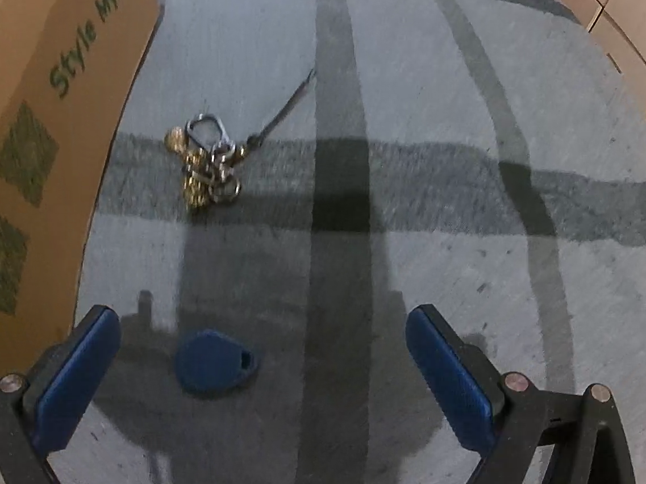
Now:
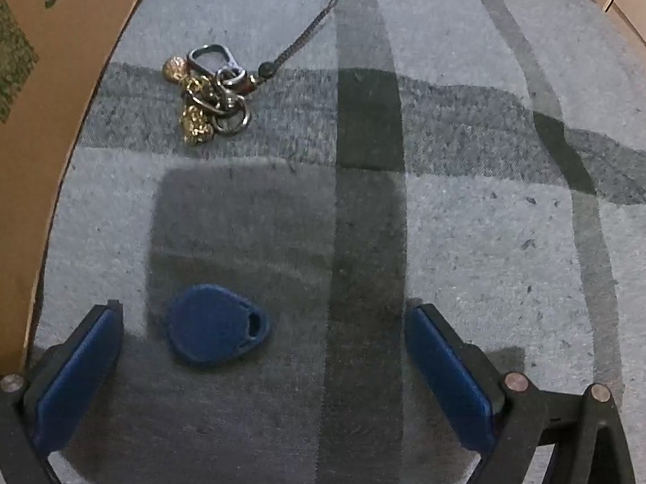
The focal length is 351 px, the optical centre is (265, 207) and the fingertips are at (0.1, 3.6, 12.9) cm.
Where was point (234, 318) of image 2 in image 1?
[229, 356]
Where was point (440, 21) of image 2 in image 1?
[415, 76]
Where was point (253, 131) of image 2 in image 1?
[242, 200]
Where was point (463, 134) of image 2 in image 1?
[425, 193]
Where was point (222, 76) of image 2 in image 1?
[216, 152]
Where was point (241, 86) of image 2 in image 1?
[232, 158]
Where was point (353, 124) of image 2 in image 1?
[327, 191]
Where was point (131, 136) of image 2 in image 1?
[141, 205]
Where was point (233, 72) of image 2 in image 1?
[225, 148]
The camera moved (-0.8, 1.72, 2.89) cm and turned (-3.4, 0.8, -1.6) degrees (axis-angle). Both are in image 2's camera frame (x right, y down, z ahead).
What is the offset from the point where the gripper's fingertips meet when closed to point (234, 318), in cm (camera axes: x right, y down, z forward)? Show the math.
In image 1: (229, 356)
Lens distortion: too large to triangulate
Depth by eye ~ 10.3 cm
Right of the camera = (x - centre x) * depth / focal length = (234 - 265) * 10.3 / 351 = -0.9 cm
Down from the camera = (y - centre y) * depth / focal length = (318 - 207) * 10.3 / 351 = 3.3 cm
From the fingertips = (right, down, depth) - fingertips = (-0.9, 3.3, 10.3) - (0.1, 3.6, 12.9) = (-1.0, -0.3, -2.6) cm
Would closing now pinch that exact spot? yes
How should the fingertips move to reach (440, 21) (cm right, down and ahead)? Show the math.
In image 1: (415, 76)
Lens distortion: too large to triangulate
Depth by eye ~ 17.4 cm
Right of the camera ~ 10.8 cm
Down from the camera ~ -11.4 cm
From the fingertips = (right, down, depth) - fingertips = (10.8, -11.4, 17.4) - (0.1, 3.6, 12.9) = (10.7, -15.0, 4.5) cm
Would closing now pinch that exact spot? no
